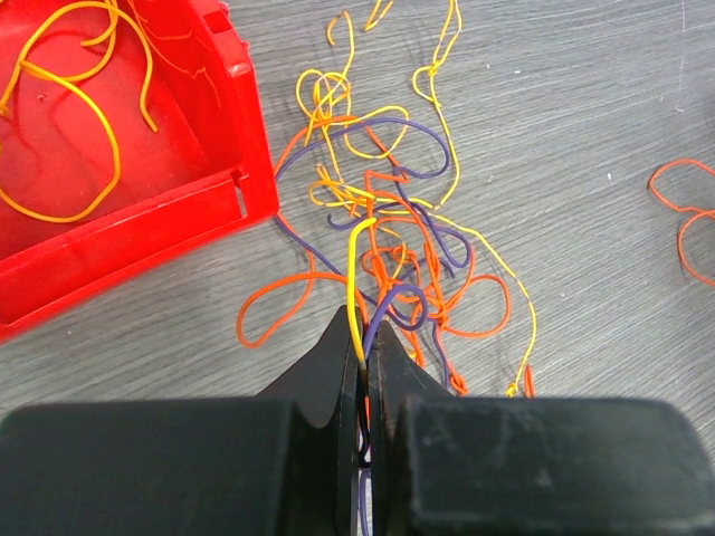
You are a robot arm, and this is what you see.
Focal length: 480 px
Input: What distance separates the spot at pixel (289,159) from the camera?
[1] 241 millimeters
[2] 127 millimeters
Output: [1]
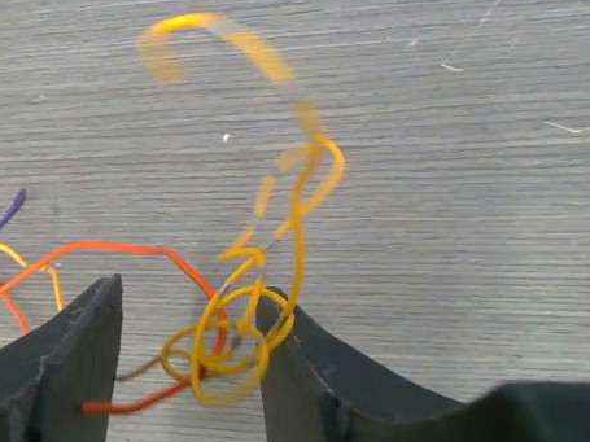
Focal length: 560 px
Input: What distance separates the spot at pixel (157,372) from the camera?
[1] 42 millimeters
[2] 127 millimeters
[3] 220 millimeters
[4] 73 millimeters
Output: [3]
